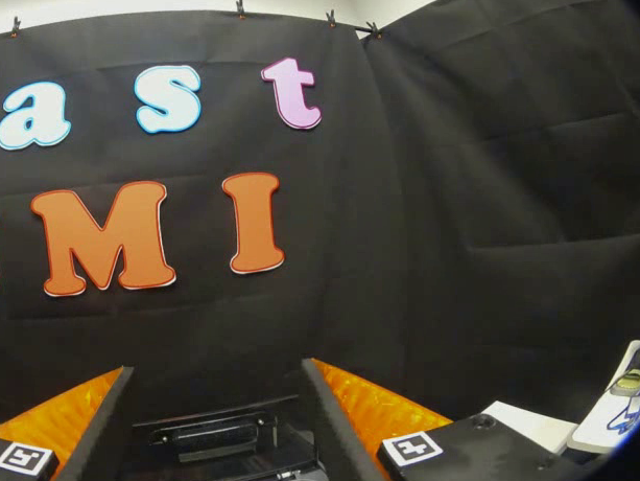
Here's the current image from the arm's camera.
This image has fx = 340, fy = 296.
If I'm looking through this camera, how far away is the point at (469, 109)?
About 101.6 centimetres
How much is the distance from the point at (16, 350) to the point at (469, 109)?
About 167.3 centimetres
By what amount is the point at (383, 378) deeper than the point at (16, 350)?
About 57.6 centimetres
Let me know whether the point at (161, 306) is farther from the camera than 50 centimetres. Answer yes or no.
Yes
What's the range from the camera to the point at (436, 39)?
About 103.8 centimetres
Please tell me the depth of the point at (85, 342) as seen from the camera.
About 69.1 centimetres
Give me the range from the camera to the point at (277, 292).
About 97.4 centimetres
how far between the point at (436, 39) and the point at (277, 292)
About 123.4 centimetres
